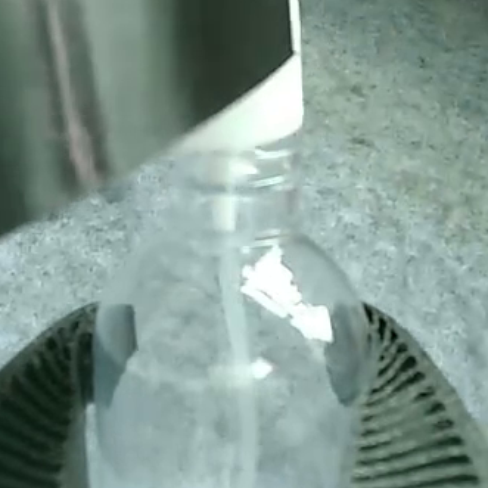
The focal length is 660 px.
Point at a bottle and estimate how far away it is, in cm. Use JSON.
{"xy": [235, 351], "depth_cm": 8.7}
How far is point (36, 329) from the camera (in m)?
0.201
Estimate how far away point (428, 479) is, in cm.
8.0
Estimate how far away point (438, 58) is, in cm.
30.4
